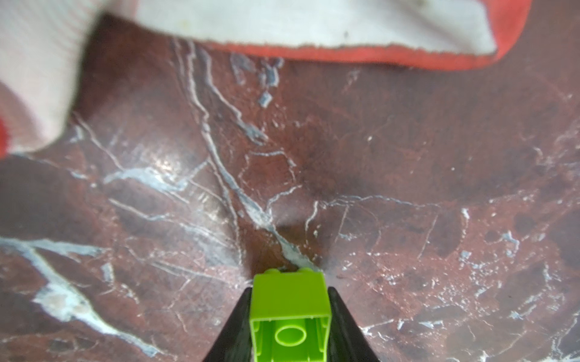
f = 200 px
What's the straight-line gap from fingertip to the loose lime green lego brick @ (x=290, y=313) (cm)?
Answer: around 2.0 cm
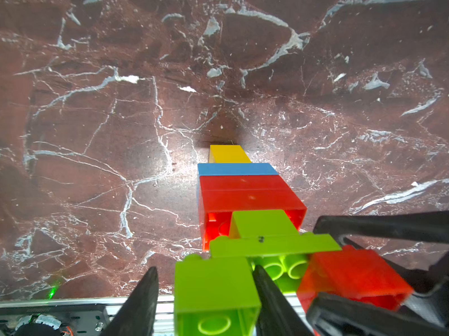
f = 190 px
What's the straight-line gap from fingertip to the green brick @ (x=215, y=287) (cm)?
Answer: around 2.0 cm
